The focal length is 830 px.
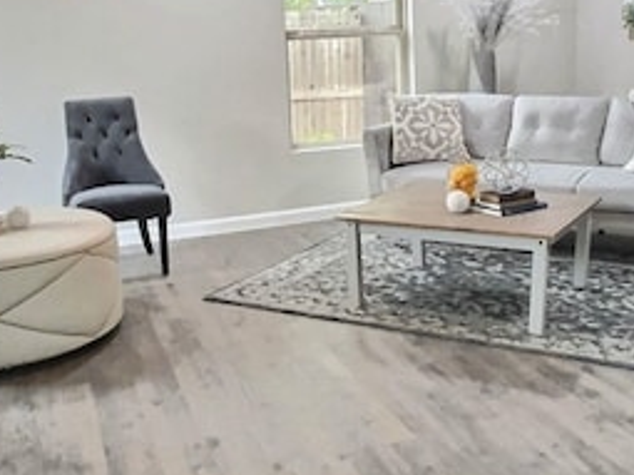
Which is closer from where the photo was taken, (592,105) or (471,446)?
(471,446)

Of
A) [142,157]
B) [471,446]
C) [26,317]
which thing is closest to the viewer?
[471,446]

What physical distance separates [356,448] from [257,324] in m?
1.20

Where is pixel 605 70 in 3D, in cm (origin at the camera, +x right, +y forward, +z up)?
(203, 562, 117)

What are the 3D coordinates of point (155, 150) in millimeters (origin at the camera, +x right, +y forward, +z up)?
(-1013, 5278, 564)

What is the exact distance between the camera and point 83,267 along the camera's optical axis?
3.48 metres

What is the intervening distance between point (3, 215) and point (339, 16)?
106 inches

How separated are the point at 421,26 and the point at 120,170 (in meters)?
2.24

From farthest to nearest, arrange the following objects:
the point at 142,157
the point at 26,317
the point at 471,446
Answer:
1. the point at 142,157
2. the point at 26,317
3. the point at 471,446

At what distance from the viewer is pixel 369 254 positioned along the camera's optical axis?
4.74 m

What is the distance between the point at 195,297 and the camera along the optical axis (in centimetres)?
425

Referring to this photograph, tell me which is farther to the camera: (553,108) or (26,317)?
(553,108)

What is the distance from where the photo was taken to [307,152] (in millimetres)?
5571

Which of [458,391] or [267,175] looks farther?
[267,175]

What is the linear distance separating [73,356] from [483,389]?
5.60 feet

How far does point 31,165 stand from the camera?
507 centimetres

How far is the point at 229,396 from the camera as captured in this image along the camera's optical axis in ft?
10.3

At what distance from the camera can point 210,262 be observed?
4.83m

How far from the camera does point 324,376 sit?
3259 mm

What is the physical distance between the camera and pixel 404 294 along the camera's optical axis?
4051 mm

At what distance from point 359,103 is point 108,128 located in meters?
1.76

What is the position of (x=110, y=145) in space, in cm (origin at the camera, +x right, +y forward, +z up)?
(-118, 480, 54)

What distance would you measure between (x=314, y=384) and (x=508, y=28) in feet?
11.1
